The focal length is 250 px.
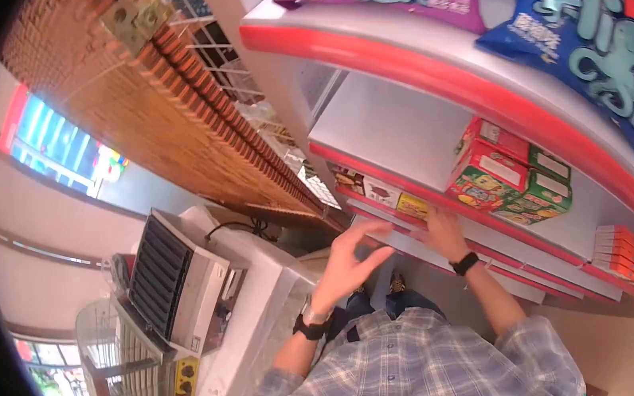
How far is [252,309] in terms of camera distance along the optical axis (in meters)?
0.686

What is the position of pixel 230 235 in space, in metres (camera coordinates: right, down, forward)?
(-0.278, 0.121, 0.741)

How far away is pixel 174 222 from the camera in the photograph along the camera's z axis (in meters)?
0.810

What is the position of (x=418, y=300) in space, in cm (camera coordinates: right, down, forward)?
(31.6, 33.8, 69.9)

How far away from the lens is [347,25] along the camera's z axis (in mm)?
173

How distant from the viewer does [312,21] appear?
0.185 meters

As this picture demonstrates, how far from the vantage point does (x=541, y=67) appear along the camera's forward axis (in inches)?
4.53

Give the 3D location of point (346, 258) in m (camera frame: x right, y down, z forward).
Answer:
(0.041, 0.088, 0.350)

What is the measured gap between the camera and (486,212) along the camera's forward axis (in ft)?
1.182

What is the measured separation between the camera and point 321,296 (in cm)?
36.3

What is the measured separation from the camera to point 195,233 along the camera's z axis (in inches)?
28.45

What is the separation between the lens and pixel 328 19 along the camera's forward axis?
0.180m
